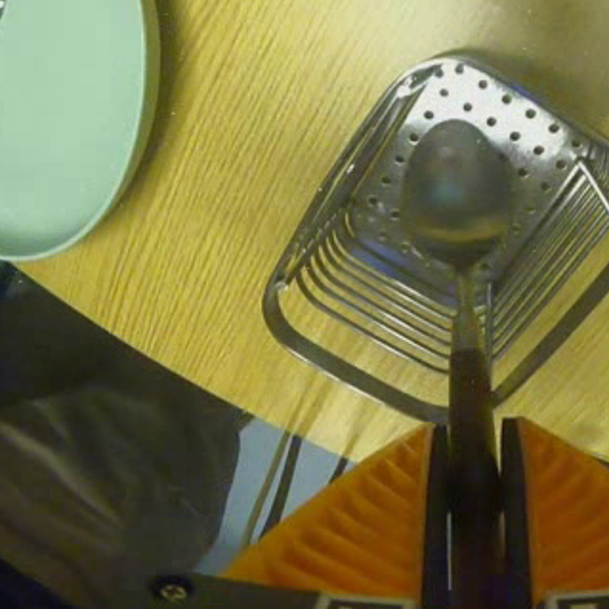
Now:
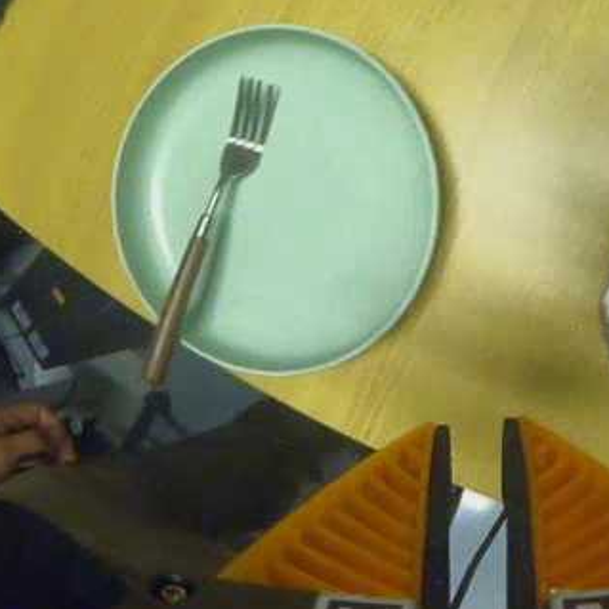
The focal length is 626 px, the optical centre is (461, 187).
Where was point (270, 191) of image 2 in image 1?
[8, 48]
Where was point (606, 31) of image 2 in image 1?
out of view
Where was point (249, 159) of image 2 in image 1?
out of view
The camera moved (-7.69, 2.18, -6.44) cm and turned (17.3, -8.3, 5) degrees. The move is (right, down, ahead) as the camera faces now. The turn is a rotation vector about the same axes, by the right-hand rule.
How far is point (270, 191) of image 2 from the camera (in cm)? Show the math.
Match in image 1: (8, 48)
Lens distortion: too large to triangulate
Depth by eye ≈ 34.4 cm
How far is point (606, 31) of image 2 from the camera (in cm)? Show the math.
Match in image 1: out of view, so can't triangulate
Depth by eye ≈ 32.0 cm
